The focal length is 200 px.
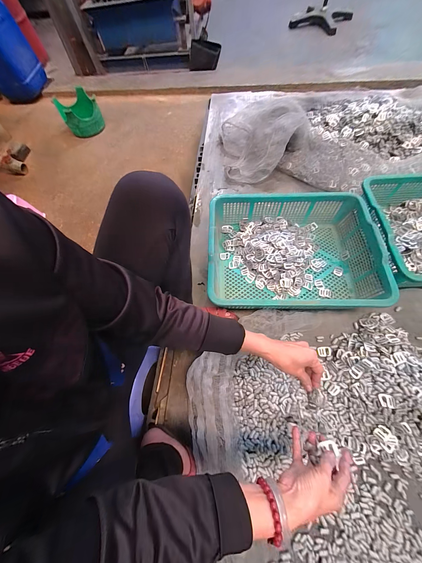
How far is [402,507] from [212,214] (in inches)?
32.64

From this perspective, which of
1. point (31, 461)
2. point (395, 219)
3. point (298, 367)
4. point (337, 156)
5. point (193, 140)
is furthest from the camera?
point (193, 140)

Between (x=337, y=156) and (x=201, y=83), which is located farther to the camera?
(x=201, y=83)

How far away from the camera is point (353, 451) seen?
0.473 meters

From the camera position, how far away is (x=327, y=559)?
0.409 metres

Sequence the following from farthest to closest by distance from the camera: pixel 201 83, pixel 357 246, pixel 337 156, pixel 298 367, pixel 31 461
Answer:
1. pixel 201 83
2. pixel 337 156
3. pixel 357 246
4. pixel 298 367
5. pixel 31 461

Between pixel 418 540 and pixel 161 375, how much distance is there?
0.636m

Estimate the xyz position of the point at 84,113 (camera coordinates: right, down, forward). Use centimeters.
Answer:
(-75.0, -99.4, 121.4)

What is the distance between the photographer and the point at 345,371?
0.529 meters

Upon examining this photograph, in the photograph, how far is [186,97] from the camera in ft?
4.726

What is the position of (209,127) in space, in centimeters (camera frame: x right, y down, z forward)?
(-0.9, -77.1, 102.4)

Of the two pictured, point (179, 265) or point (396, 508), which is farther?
point (396, 508)

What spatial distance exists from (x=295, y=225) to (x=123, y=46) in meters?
1.993

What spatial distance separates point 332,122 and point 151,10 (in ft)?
5.085

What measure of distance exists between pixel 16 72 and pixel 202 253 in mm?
1896

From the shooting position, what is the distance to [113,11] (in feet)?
4.403

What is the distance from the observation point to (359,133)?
0.810 m

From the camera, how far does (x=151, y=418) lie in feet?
1.765

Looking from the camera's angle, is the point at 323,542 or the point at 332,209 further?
the point at 332,209

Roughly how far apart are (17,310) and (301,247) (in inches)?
26.77

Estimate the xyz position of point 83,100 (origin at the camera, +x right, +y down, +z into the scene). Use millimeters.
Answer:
(-747, -1054, 1194)

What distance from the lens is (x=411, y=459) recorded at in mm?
463

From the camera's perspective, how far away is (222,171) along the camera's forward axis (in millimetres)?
876
